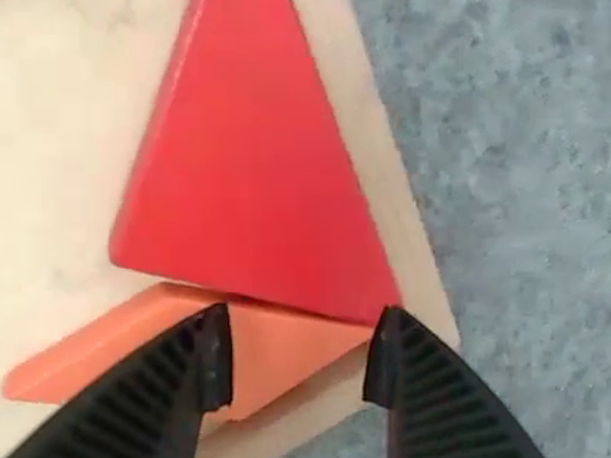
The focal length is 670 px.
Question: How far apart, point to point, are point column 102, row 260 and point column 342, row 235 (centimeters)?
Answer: 5.2 cm.

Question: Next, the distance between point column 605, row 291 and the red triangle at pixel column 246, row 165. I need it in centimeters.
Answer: 12.1 cm.

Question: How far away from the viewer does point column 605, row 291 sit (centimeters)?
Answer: 19.8 cm.

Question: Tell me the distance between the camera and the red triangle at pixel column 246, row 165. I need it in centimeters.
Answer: 13.3 cm.

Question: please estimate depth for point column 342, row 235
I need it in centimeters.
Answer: 14.8 cm.

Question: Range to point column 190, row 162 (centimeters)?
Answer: 12.7 cm.

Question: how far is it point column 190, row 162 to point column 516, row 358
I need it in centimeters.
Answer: 11.4 cm.

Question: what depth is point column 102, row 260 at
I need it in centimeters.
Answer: 13.2 cm.

